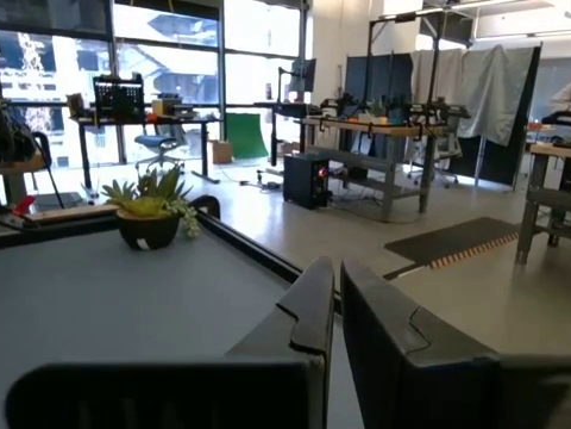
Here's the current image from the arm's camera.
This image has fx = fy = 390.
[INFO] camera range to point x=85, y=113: 130 inches
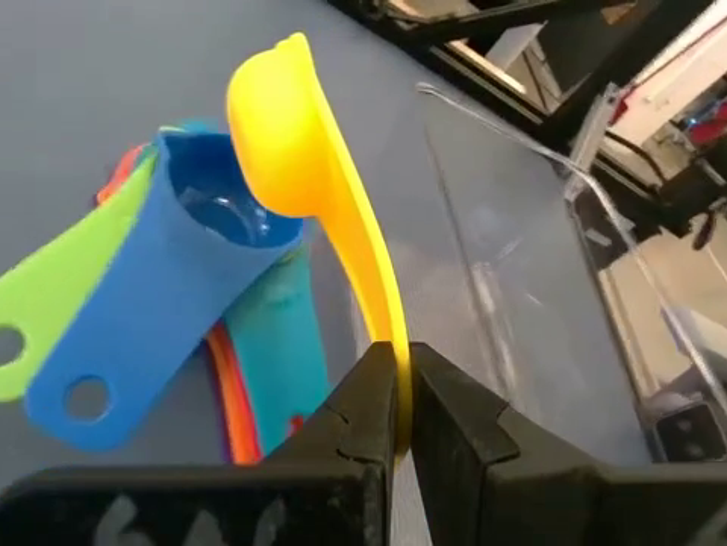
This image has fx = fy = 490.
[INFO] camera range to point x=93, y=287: 5 inches
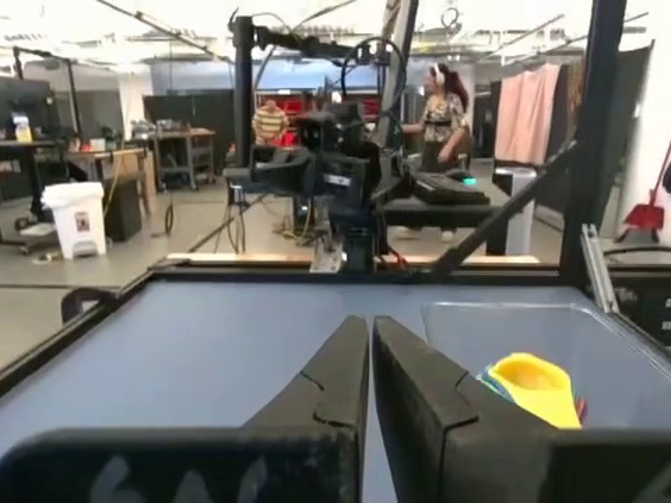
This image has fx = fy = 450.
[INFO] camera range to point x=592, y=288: 28 inches
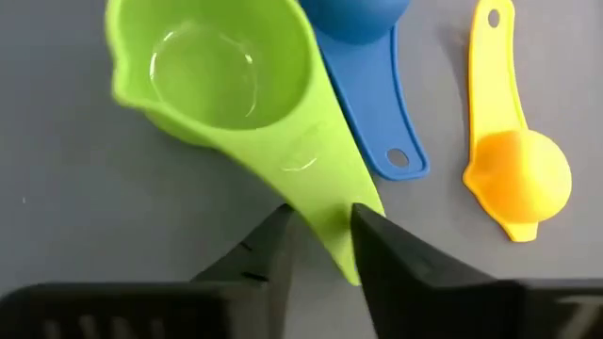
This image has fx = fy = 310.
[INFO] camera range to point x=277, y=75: 4 inches
